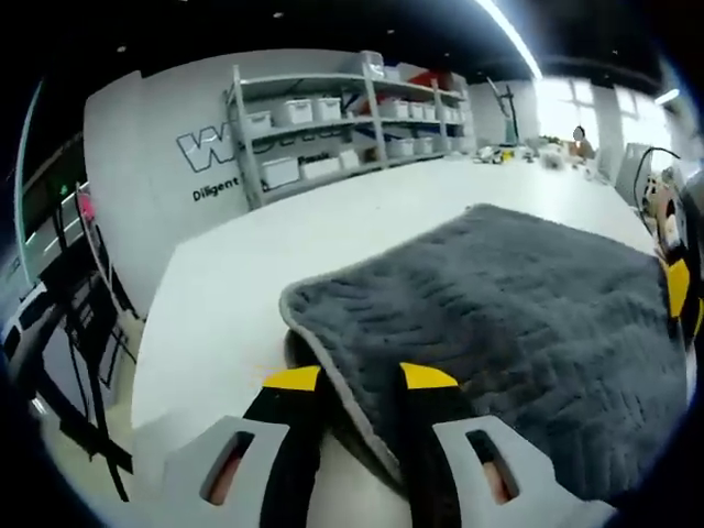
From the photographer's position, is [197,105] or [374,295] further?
[197,105]

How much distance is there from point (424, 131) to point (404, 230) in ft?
13.577

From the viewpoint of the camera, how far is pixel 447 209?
405mm

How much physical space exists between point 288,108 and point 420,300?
85.90 inches

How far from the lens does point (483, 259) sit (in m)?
0.199

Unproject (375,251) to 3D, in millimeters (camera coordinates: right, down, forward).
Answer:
(25, -15, 297)

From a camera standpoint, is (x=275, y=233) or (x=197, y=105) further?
(x=197, y=105)

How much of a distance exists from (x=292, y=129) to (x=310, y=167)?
1.914 feet

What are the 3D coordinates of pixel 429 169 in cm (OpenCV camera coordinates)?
(34.2, -43.5, 98.9)

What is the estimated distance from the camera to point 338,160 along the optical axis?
98.94 inches

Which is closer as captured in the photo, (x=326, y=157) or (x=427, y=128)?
(x=326, y=157)

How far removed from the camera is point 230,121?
1917mm

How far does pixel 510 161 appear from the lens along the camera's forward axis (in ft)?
3.662

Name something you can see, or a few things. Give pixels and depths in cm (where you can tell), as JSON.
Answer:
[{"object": "white table", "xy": [242, 286], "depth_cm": 28.5}, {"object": "grey towel", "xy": [517, 303]}]

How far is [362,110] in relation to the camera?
9.139 feet

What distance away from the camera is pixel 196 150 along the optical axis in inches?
70.18

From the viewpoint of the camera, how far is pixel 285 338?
7.07 inches

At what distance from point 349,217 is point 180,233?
2314 mm
